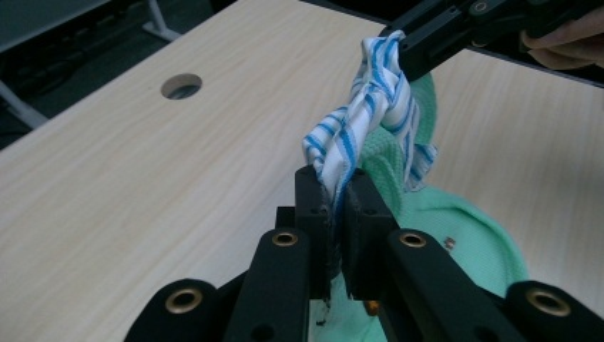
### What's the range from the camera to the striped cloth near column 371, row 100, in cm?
11 centimetres

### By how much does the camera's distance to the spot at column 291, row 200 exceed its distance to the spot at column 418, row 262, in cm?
21 centimetres

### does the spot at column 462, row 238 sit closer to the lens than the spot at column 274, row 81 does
yes

